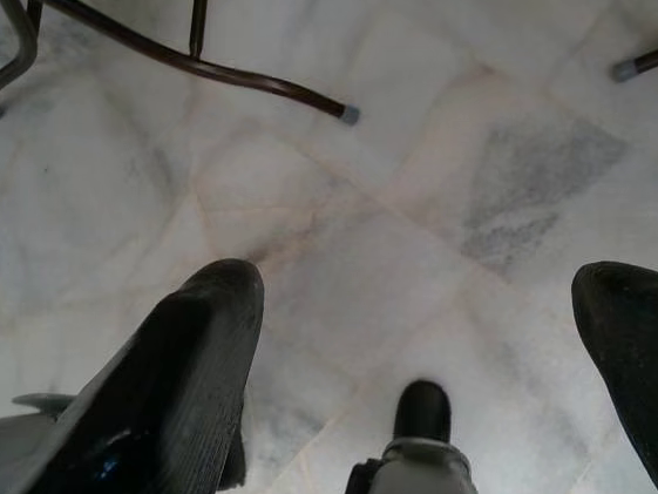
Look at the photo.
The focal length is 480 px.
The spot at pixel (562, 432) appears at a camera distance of 589 millimetres.
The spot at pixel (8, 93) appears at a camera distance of 887 millimetres.
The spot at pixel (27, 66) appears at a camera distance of 739 millimetres.
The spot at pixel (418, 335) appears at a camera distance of 644 millimetres.
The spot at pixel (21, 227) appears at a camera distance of 839 millimetres.
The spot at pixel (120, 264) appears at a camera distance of 768 millimetres.
